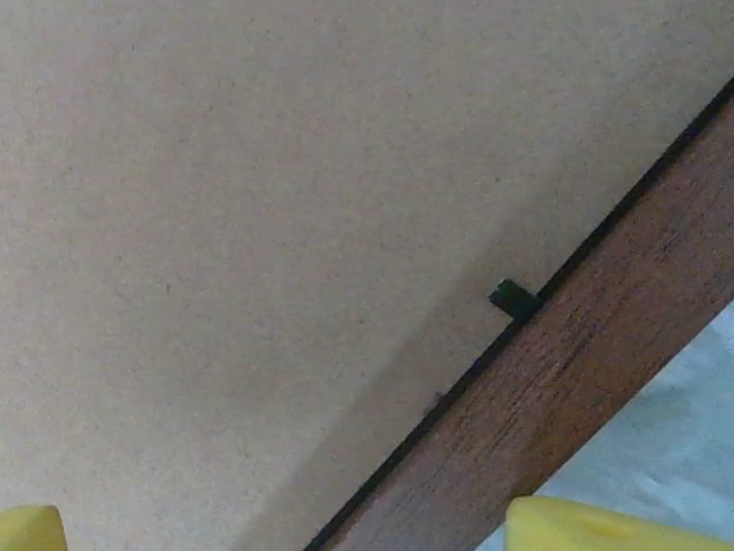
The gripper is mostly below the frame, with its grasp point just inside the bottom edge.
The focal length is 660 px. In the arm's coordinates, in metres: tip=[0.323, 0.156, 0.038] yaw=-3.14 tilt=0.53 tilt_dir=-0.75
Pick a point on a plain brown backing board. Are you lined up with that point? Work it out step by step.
Plain brown backing board: at (161, 186)
Where the gripper would land: (340, 473)
Gap right in the image ≈ -0.033 m
Gap up in the image ≈ 0.051 m
Image right, in the arm's axes = (cos(yaw), sin(yaw)) = (cos(-3.14), sin(-3.14)) = (-1.000, -0.002)
Image up, in the arm's axes = (-sin(yaw), cos(yaw)) = (0.002, -1.000)
Move = gap right × image right + gap up × image up = -0.033 × (-1.000, -0.002) + 0.051 × (0.002, -1.000) = (0.033, -0.051) m
Goal = tip + move = (0.323, 0.156) + (0.033, -0.051) = (0.356, 0.105) m
Distance to move = √(0.033² + (-0.051)²) = 0.061 m
Lined up (within 0.02 m)? 0.061 ≥ 0.02, so no
